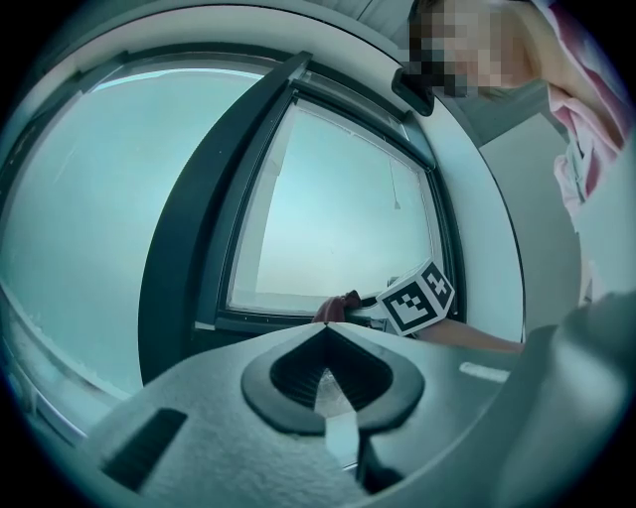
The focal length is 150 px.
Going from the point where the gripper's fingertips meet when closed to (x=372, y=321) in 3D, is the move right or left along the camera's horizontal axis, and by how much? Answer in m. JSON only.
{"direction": "right", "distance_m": 0.073}

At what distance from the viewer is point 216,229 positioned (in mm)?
234

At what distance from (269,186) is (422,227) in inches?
26.99

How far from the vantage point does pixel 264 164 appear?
15.44 inches

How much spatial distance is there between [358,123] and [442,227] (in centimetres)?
60.7

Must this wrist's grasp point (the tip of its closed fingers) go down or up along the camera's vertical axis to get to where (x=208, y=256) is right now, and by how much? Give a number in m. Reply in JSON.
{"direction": "up", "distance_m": 0.044}

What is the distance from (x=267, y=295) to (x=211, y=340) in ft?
0.490

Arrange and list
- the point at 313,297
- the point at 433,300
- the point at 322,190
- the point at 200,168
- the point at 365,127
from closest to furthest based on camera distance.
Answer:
1. the point at 433,300
2. the point at 200,168
3. the point at 313,297
4. the point at 322,190
5. the point at 365,127

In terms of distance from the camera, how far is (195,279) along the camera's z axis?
194mm

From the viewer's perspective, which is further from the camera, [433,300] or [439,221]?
[439,221]

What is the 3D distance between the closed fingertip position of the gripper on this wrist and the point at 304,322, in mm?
192

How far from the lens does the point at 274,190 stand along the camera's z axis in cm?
39.1

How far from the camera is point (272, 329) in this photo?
0.239 metres

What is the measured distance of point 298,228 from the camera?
39.2cm

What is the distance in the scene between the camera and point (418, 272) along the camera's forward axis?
156 millimetres

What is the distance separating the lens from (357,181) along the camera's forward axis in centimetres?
53.1

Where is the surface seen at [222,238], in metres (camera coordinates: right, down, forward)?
(-0.173, -0.022, 0.235)

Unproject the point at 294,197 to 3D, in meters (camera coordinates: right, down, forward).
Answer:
(-0.075, -0.151, 0.410)

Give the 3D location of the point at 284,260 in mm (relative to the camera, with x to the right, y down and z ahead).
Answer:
(-88, 23, 357)

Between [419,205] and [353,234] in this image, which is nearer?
[353,234]

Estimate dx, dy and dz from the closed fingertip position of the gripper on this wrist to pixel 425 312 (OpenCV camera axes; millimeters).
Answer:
(114, 18, 38)

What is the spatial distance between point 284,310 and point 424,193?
0.849 m

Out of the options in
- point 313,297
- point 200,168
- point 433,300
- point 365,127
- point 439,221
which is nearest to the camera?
point 433,300

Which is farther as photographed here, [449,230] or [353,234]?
[449,230]

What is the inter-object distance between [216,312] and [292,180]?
1.279 feet

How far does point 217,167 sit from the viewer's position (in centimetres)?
22.7

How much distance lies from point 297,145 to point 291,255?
15.65 inches
